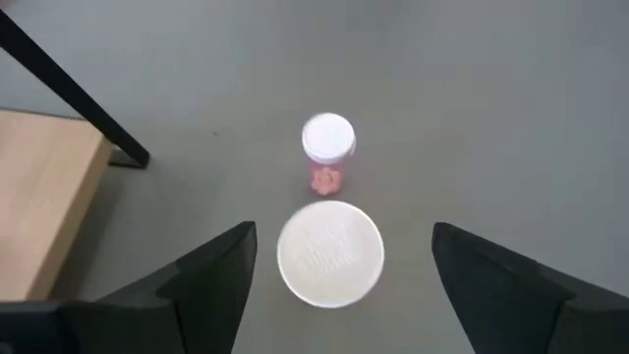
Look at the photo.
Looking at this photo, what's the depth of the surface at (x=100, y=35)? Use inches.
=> 11.1 in.
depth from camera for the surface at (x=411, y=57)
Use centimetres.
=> 26.3 cm.
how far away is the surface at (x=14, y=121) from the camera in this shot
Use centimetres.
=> 18.5 cm.
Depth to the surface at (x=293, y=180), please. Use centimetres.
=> 22.5 cm.
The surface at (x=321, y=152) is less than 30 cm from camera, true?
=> Yes.
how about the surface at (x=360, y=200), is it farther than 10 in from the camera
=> No.
